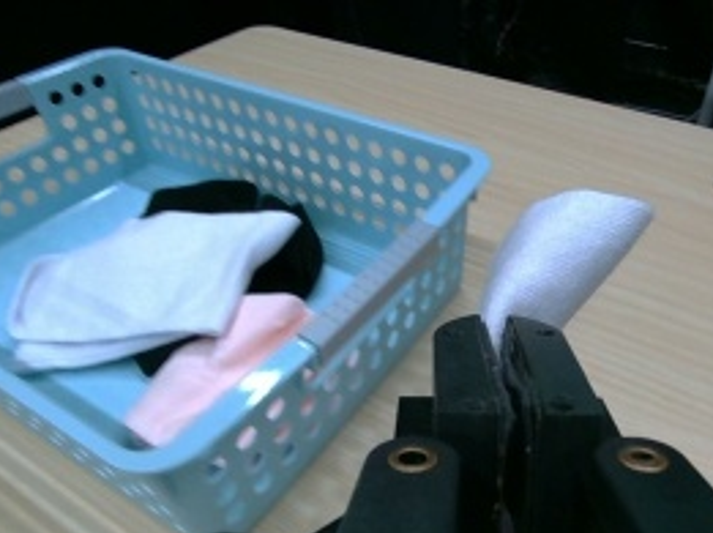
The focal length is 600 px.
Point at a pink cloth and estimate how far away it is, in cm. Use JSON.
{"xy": [211, 362], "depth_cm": 27.7}
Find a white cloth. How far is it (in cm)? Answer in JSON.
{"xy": [143, 291], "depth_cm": 29.6}
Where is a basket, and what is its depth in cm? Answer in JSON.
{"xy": [137, 124], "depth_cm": 41.5}
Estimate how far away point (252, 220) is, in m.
0.320
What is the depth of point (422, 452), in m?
0.073
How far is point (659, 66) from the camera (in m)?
1.959
